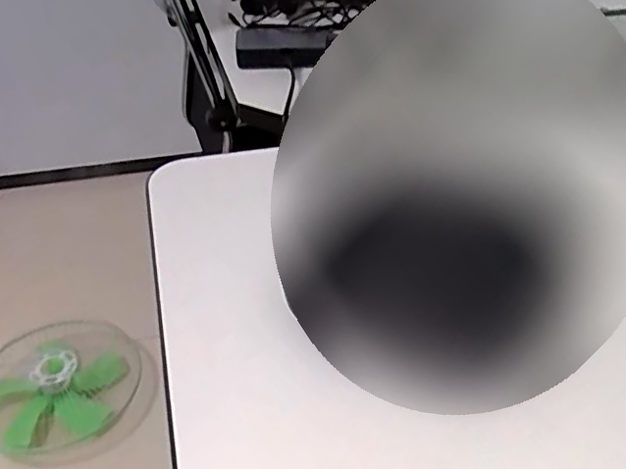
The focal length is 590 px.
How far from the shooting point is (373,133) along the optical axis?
511 millimetres

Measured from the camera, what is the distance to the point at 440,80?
0.520 metres

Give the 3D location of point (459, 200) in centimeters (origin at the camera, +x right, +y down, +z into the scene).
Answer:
(10.4, -2.4, 42.1)

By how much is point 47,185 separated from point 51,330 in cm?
61.5

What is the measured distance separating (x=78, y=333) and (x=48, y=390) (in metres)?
0.196

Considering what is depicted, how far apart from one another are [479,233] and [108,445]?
0.955 meters

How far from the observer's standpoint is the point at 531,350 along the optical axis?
0.403 metres

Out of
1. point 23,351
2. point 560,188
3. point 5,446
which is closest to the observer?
point 560,188

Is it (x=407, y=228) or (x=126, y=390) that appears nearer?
(x=407, y=228)

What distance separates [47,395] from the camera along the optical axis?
1.159m

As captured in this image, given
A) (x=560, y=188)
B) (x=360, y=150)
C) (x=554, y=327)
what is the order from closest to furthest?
(x=554, y=327) < (x=560, y=188) < (x=360, y=150)

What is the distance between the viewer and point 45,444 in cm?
106.2

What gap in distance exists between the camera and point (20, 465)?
1130mm

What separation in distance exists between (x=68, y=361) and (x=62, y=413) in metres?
0.098

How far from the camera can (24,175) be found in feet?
5.524

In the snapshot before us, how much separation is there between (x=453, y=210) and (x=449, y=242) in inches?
0.92

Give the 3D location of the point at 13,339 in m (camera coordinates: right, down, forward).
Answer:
(-0.632, 0.222, 1.248)

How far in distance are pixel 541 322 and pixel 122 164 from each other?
61.28 inches

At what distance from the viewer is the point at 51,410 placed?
116.1 cm

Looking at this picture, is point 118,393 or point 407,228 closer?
point 407,228

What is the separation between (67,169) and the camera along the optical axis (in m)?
1.714

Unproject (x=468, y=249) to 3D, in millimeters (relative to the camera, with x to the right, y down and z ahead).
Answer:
(109, 11, 415)

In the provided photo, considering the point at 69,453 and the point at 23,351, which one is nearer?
the point at 69,453
